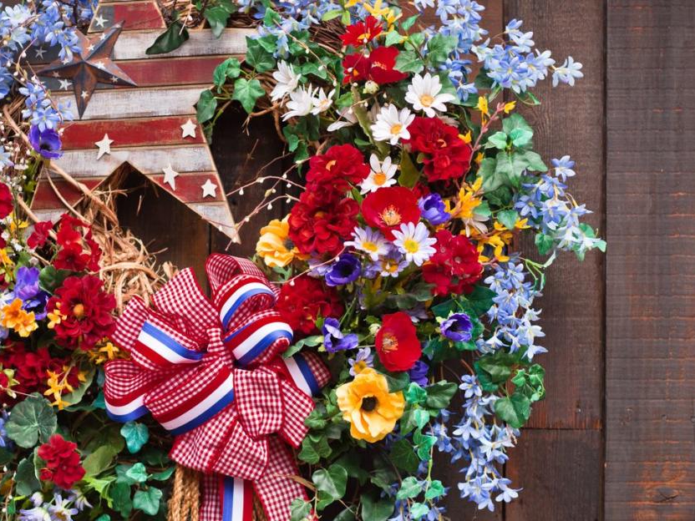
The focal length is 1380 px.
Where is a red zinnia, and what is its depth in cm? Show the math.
Location: (83, 311)
Edges: (81, 276), (83, 350)
Size in the image = sqrt((83 - 81)^2 + (350 - 276)^2) = 74 px
Actual size ≈ 5.8 cm
Distance = focal length * actual size / size in the image = 1380 * 5.8 / 74 = 108.2 cm
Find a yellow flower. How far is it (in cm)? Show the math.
Location: (370, 406)
Edges: (357, 375), (383, 437)
Size in the image = sqrt((383 - 357)^2 + (437 - 375)^2) = 67 px
Actual size ≈ 5.2 cm
Distance = focal length * actual size / size in the image = 1380 * 5.2 / 67 = 107.1 cm
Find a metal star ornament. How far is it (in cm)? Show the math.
Location: (90, 65)
Edges: (73, 89), (122, 24)
Size in the image = sqrt((122 - 73)^2 + (89 - 24)^2) = 81 px
Actual size ≈ 6.8 cm
Distance = focal length * actual size / size in the image = 1380 * 6.8 / 81 = 115.9 cm
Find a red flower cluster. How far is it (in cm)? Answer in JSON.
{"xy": [20, 372], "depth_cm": 108.7}
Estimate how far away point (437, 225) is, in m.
1.08
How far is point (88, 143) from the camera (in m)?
1.15
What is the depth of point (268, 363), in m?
1.09
